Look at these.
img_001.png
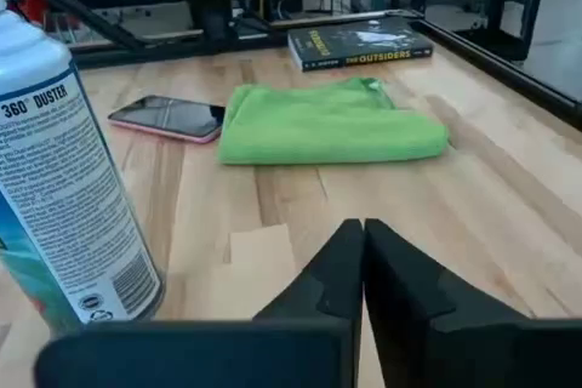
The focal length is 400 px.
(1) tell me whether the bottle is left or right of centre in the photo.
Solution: Left.
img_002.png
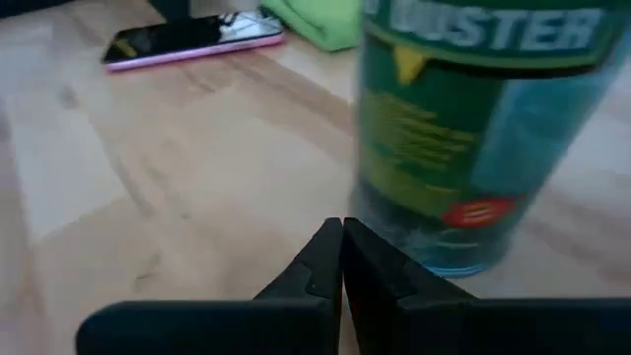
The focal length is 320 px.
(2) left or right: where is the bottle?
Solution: Right.
